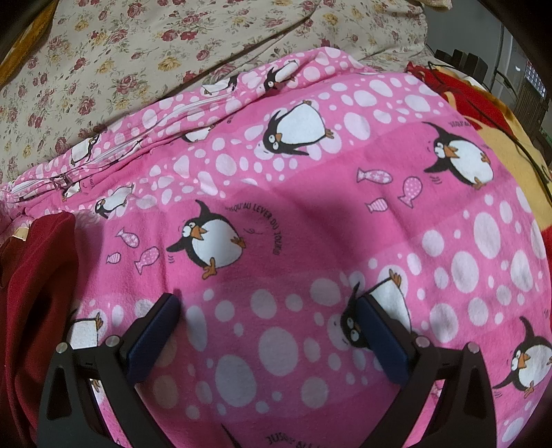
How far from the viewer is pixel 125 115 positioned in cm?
16.7

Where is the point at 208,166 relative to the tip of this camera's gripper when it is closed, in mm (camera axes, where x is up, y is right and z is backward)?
(92, -47, -28)

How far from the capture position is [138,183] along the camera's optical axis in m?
0.170

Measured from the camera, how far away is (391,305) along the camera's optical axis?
0.299ft

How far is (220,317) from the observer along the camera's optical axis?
90 mm

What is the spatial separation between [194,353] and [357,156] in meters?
0.146

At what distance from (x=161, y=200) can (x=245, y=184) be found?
0.223 feet

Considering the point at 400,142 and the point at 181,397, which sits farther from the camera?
the point at 400,142

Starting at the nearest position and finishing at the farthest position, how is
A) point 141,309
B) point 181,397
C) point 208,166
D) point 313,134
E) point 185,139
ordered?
point 181,397
point 141,309
point 313,134
point 208,166
point 185,139

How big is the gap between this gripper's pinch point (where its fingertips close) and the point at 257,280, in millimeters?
32

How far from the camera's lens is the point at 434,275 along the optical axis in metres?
0.087

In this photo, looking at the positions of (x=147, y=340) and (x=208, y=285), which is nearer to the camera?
(x=147, y=340)

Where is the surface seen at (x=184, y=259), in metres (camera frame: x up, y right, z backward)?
(-0.013, -0.046, -0.112)

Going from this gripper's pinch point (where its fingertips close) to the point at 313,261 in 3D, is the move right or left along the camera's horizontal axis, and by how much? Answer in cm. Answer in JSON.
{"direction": "right", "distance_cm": 2.4}

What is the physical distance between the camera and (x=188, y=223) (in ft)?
0.422

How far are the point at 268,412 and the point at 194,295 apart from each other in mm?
65

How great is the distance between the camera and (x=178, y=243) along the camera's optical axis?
11.9cm

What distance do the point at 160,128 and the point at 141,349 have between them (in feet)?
0.659

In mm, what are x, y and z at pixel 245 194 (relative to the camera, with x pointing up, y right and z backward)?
(28, -14, -139)

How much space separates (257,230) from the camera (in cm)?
12.4

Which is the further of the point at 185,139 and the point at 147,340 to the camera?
the point at 185,139

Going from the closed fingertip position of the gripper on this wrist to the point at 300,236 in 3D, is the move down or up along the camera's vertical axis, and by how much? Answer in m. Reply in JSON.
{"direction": "up", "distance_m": 0.036}

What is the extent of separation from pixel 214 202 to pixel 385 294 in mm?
119

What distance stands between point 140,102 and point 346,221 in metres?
0.237

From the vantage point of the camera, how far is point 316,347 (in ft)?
0.263

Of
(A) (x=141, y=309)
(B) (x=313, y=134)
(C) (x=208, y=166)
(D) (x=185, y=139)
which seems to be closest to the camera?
(A) (x=141, y=309)

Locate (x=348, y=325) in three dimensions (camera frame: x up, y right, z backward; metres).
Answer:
(-0.044, 0.040, -0.091)
